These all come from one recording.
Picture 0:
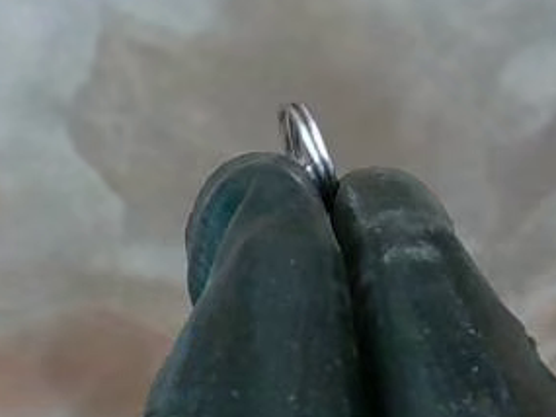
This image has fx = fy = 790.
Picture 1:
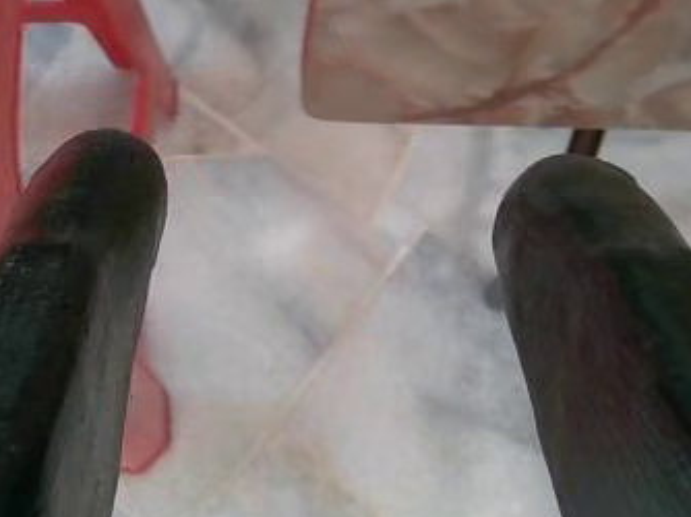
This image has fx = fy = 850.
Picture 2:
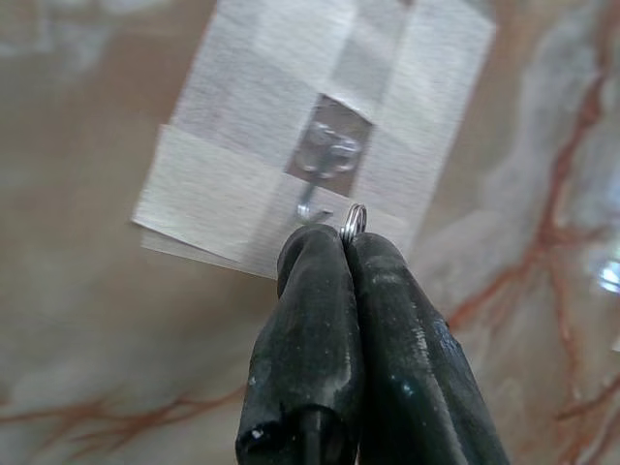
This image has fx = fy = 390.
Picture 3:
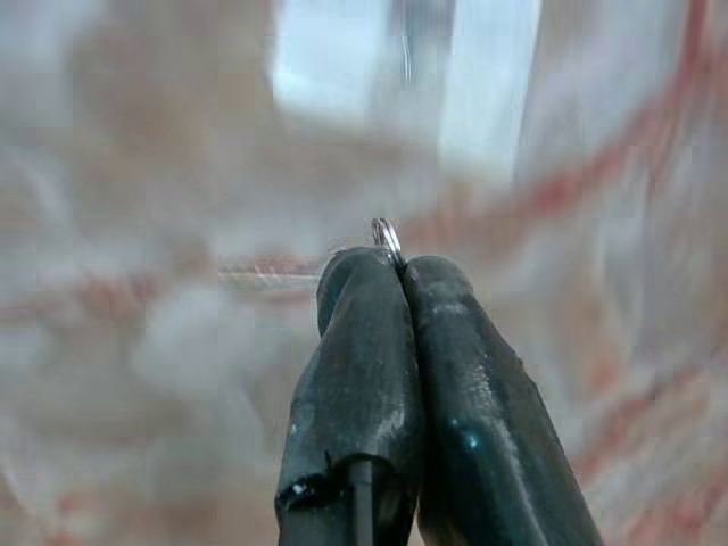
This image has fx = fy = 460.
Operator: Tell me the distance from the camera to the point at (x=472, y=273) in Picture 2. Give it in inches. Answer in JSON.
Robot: {"result_in": 6.8}
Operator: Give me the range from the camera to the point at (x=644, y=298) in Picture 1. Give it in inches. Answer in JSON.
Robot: {"result_in": 2.9}
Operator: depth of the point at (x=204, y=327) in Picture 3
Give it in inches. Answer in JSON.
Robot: {"result_in": 6.6}
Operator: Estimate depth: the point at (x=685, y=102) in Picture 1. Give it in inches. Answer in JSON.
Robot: {"result_in": 18.9}
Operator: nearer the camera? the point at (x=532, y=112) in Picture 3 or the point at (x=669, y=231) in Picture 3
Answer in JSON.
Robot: {"result": "point at (x=532, y=112) in Picture 3"}
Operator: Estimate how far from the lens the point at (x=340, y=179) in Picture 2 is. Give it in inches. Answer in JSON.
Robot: {"result_in": 5.0}
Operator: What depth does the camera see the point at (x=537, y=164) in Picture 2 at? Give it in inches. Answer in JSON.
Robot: {"result_in": 6.6}
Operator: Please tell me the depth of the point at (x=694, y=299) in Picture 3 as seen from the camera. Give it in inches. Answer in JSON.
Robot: {"result_in": 9.3}
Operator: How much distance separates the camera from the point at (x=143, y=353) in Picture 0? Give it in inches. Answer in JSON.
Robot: {"result_in": 9.5}
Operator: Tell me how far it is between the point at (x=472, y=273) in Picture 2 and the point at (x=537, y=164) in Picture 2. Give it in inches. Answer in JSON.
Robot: {"result_in": 2.2}
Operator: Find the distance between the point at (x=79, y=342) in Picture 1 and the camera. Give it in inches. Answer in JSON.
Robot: {"result_in": 2.5}
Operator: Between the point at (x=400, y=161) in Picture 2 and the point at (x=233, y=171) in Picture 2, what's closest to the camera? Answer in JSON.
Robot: {"result": "point at (x=233, y=171) in Picture 2"}
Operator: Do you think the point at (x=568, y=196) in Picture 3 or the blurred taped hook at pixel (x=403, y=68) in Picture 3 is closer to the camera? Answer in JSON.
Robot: {"result": "blurred taped hook at pixel (x=403, y=68) in Picture 3"}
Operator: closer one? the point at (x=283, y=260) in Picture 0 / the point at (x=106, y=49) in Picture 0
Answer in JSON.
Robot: {"result": "point at (x=283, y=260) in Picture 0"}
